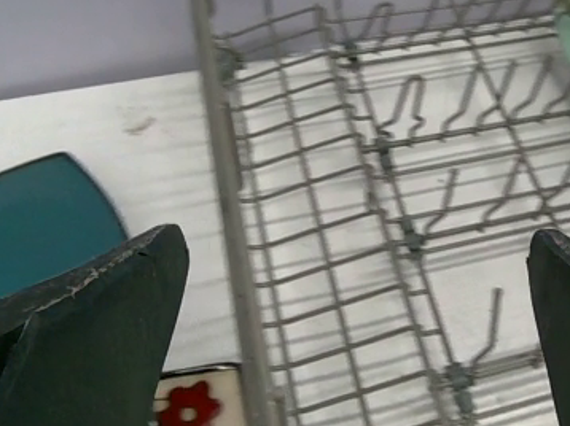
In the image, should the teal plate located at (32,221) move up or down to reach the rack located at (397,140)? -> up
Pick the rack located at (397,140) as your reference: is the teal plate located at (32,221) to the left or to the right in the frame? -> left
